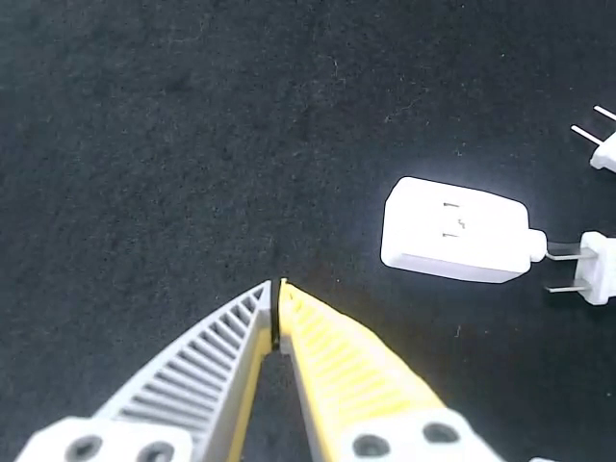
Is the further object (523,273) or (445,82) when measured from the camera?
(445,82)

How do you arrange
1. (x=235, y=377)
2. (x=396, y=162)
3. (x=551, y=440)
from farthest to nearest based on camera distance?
1. (x=396, y=162)
2. (x=551, y=440)
3. (x=235, y=377)

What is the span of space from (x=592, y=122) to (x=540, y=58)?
38mm

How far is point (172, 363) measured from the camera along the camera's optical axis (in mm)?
92

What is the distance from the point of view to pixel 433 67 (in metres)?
0.202

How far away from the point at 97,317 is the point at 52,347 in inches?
0.73

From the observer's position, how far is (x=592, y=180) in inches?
7.00

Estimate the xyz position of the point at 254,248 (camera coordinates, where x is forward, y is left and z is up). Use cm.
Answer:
(17.2, 1.7, -0.9)

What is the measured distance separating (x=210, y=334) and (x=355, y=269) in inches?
3.10

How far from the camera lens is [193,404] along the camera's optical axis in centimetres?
8.2

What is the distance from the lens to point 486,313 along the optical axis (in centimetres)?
15.9

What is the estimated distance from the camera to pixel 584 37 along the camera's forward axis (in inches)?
8.09

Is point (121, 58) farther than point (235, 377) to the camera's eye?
Yes

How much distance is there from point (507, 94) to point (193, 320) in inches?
6.46

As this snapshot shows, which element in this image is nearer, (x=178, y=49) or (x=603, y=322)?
(x=603, y=322)

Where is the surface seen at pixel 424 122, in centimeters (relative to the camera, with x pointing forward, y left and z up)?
(19.1, -5.5, 4.5)

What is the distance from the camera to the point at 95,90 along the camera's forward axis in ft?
0.670

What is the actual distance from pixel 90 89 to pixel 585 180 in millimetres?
219

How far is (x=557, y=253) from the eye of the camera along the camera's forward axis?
6.47 inches

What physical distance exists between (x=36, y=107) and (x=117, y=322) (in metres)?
0.112

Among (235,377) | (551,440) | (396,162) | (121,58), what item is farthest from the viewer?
(121,58)

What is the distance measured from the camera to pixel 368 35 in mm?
210

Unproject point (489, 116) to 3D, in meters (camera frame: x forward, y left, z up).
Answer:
(0.191, -0.083, 0.047)
